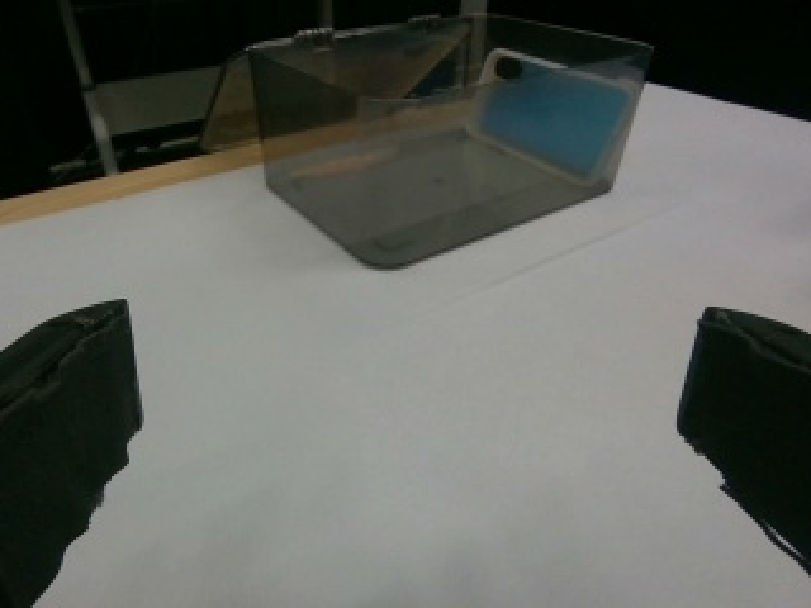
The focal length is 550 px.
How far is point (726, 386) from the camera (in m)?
0.08
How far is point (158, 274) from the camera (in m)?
0.33
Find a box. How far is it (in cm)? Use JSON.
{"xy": [444, 122], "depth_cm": 29.0}
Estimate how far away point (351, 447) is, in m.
0.22
